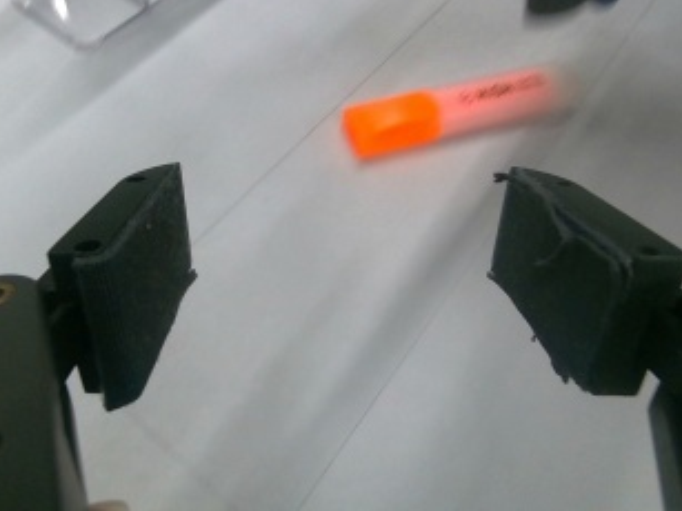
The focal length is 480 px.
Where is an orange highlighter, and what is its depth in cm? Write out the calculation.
Pixel: (403, 121)
Endpoints: (452, 85), (464, 132)
Size in pixels = √((464 − 452)² + (132 − 85)²) = 49 px
Actual size ≈ 2.3 cm
Distance = focal length × actual size ÷ size in pixels = 480 × 2.3 ÷ 49 = 22.5 cm
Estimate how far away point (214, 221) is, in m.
0.201
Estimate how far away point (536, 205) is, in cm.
7.7
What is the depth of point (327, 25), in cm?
25.5
